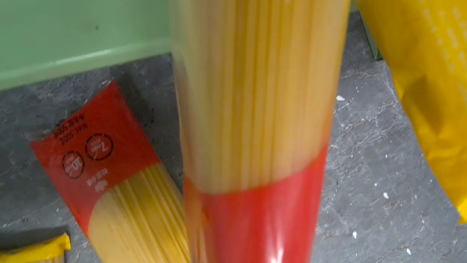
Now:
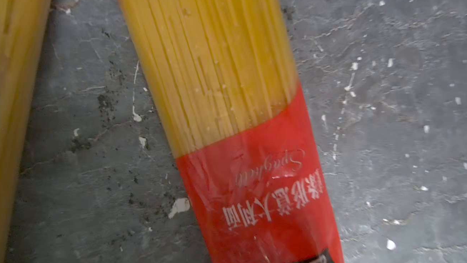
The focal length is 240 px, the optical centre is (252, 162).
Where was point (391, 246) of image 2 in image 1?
out of view
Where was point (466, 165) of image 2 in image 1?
[408, 251]
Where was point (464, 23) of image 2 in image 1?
[379, 122]
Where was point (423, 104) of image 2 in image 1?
[346, 215]
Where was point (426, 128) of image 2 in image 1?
[355, 235]
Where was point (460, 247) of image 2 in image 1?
out of view
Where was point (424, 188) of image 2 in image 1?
out of view
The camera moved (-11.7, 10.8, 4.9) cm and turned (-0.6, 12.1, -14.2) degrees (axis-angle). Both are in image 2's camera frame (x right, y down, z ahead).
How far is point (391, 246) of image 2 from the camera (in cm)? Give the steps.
Same point in image 1: out of view, so can't triangulate
Depth ≈ 18.4 cm
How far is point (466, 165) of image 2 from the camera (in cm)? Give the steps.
Same point in image 1: (408, 251)
Lens distortion: small, but non-square pixels can throw off triangulation
Depth ≈ 21.9 cm
